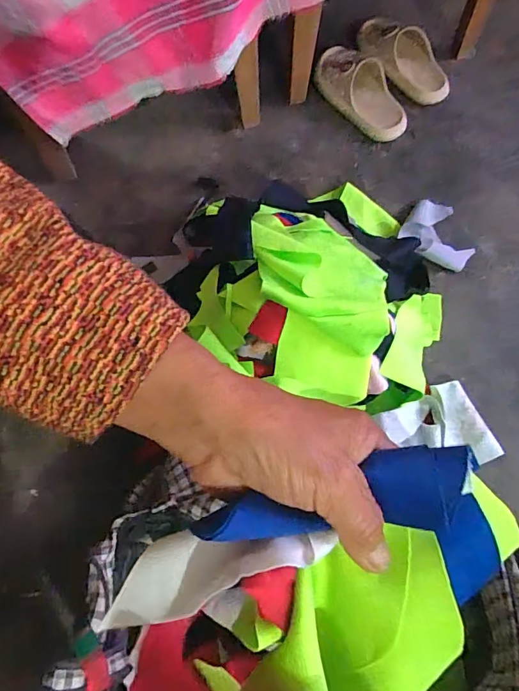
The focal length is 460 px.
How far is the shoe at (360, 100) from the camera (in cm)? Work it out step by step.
Edge pixels: (322, 53), (406, 129)
Real size parallel to the image plane ≈ 21.1 cm
Apparent size = sqrt((406 - 322)^2 + (129 - 53)^2) = 113 px
Depth = focal length * real size / apparent size = 460 * 21.1 / 113 = 85.9 cm
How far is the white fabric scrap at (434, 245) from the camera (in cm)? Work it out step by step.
Edge pixels: (410, 211), (473, 255)
Real size parallel to the image plane ≈ 12.8 cm
Apparent size = sqrt((473 - 410)^2 + (255 - 211)^2) = 77 px
Depth = focal length * real size / apparent size = 460 * 12.8 / 77 = 76.5 cm
